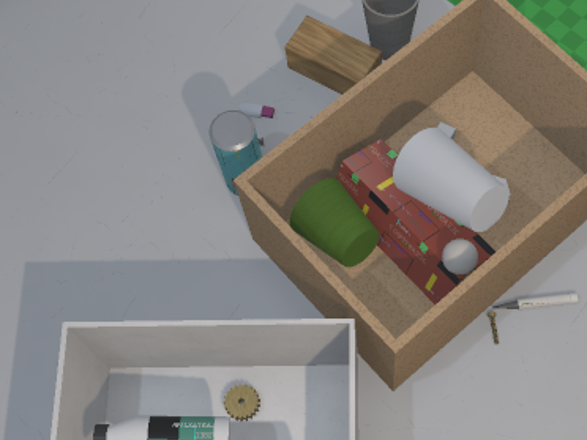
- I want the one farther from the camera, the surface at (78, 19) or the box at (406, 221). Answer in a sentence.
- Measured from the camera, the farther of the surface at (78, 19) and the box at (406, 221) is the surface at (78, 19).
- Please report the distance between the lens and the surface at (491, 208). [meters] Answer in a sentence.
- The surface at (491, 208) lies at roughly 1.036 meters from the camera.
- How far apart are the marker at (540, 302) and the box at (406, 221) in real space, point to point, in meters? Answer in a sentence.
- The straight-line distance between the marker at (540, 302) and the box at (406, 221) is 0.193 meters.
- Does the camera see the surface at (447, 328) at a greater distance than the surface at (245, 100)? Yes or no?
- no
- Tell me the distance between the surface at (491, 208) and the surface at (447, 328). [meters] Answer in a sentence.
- The distance separating the surface at (491, 208) and the surface at (447, 328) is roughly 0.142 meters.
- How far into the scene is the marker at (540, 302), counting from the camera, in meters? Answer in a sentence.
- From the lens, the marker at (540, 302) is about 1.127 meters away.
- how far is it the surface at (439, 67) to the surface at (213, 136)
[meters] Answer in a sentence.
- distance from the surface at (439, 67) to the surface at (213, 136) is roughly 0.295 meters
